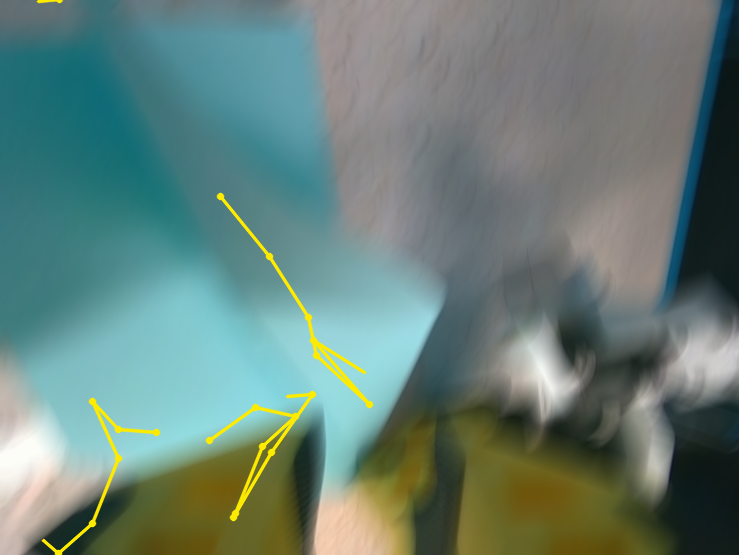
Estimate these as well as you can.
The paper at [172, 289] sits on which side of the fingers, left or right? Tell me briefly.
Confirmed: left.
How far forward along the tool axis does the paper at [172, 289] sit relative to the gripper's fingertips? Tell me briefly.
Approx. 38 mm.
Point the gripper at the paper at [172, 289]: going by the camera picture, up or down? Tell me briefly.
Up, as the camera sees it.
